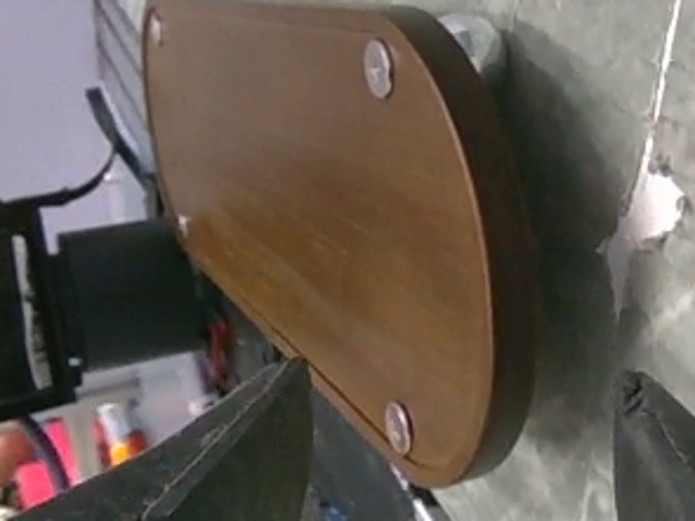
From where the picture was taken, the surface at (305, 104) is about 25.0 cm away.
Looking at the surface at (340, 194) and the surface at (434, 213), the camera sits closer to the surface at (434, 213).
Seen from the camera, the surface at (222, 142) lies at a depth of 33.3 cm.
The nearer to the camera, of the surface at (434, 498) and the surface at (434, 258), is the surface at (434, 258).
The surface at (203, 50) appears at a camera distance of 33.9 cm.
